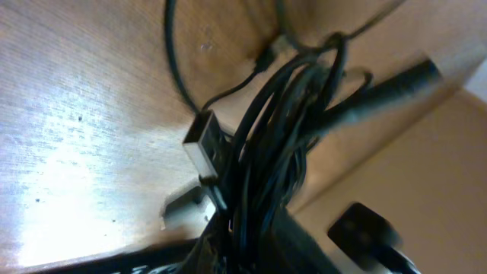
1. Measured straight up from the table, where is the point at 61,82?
0.0cm
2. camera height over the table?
12.6cm
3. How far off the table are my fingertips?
10.6cm
